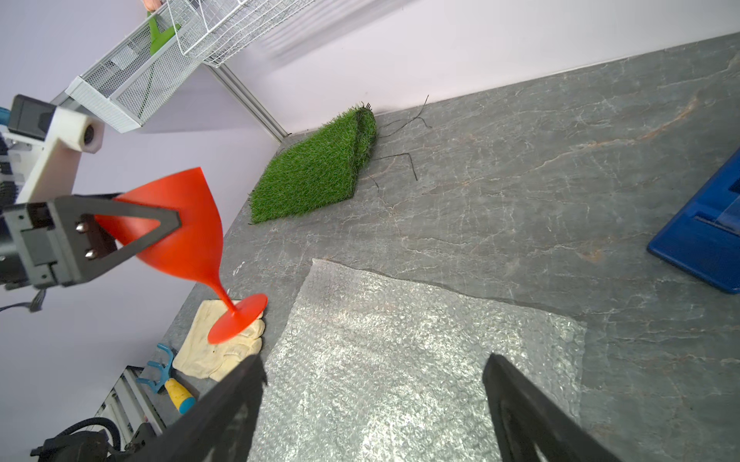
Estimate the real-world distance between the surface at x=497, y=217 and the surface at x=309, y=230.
A string stretched from the surface at x=497, y=217 to the surface at x=309, y=230 would measure 35.6 centimetres.
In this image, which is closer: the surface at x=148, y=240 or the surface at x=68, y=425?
Between the surface at x=148, y=240 and the surface at x=68, y=425, the one closer to the camera is the surface at x=148, y=240.
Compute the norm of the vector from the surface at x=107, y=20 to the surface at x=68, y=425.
The distance of the surface at x=107, y=20 from the surface at x=68, y=425 is about 82.3 centimetres.
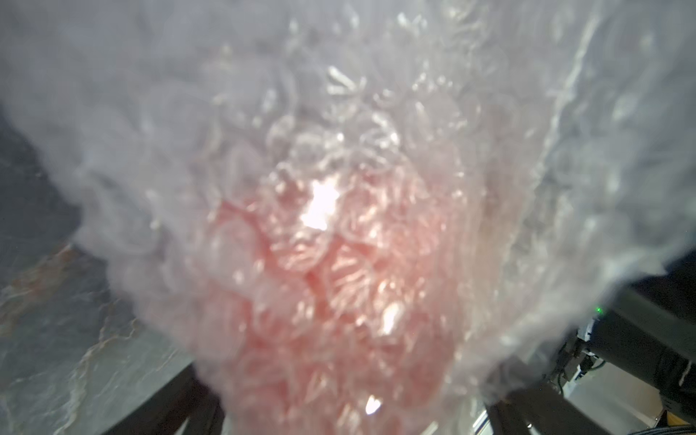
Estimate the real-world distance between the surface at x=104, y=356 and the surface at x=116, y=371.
A string stretched from the surface at x=104, y=356 to the surface at x=116, y=371 would measure 0.8 centimetres.
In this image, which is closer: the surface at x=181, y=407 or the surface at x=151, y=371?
Between the surface at x=181, y=407 and the surface at x=151, y=371, the one closer to the camera is the surface at x=181, y=407.
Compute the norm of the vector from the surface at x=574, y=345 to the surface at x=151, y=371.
The distance of the surface at x=574, y=345 from the surface at x=151, y=371 is about 38.4 centimetres.
